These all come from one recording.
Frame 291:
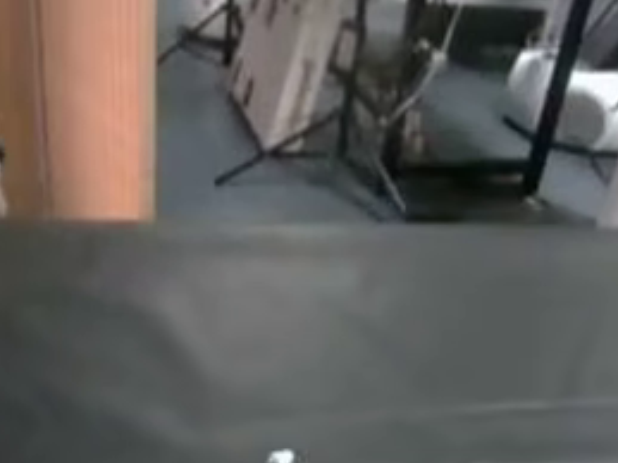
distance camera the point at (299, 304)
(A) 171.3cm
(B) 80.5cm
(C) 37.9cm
C
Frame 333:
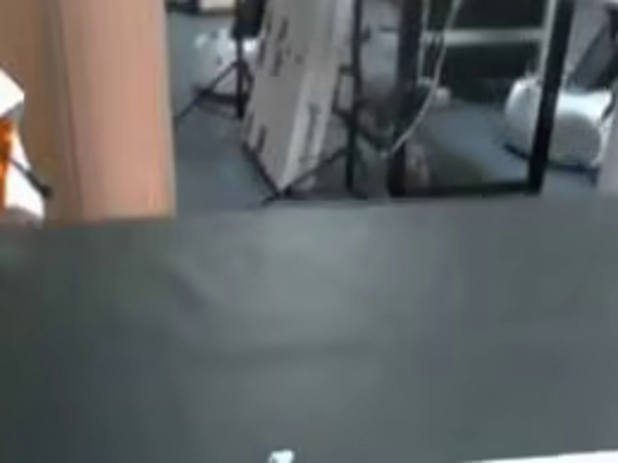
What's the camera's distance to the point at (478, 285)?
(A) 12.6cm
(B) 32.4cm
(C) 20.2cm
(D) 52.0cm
D
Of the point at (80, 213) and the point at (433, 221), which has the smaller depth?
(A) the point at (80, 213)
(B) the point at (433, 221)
B
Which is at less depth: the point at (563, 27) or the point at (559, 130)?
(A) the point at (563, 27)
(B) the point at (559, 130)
A
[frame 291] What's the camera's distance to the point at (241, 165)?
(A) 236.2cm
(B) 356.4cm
A
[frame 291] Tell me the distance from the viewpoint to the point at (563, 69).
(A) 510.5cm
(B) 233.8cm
B
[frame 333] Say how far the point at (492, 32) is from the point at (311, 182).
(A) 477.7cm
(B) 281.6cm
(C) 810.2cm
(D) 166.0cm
D
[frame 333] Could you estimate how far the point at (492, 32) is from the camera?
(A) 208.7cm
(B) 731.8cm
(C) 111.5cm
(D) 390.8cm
D
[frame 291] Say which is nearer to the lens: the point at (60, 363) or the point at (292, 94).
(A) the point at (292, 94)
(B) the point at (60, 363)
B
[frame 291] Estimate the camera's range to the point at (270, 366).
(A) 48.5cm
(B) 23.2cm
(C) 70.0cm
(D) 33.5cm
D
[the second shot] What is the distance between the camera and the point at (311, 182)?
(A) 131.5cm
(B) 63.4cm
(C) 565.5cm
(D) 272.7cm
D
